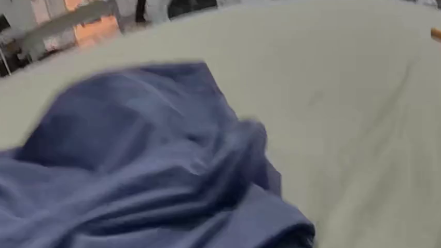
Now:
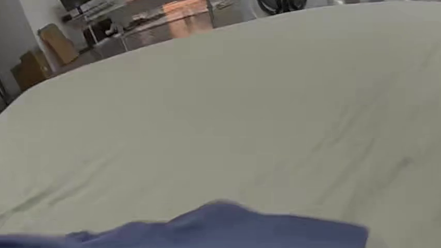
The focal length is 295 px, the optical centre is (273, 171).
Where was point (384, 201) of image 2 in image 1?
[305, 126]
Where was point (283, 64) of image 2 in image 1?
[191, 47]
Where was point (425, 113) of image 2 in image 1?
[338, 62]
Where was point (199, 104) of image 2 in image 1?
hidden
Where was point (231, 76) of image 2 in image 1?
[138, 62]
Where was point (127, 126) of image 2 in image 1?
[32, 118]
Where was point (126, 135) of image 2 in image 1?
[30, 125]
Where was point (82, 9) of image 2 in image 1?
out of view
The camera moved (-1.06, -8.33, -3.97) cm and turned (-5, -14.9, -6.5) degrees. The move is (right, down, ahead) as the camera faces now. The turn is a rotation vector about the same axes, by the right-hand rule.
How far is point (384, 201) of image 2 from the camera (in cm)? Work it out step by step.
Match in image 1: (305, 126)
Lens distortion: too large to triangulate
Estimated depth ≈ 27.5 cm
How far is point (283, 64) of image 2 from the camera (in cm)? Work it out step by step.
Match in image 1: (191, 47)
Lens distortion: too large to triangulate
Estimated depth ≈ 56.8 cm
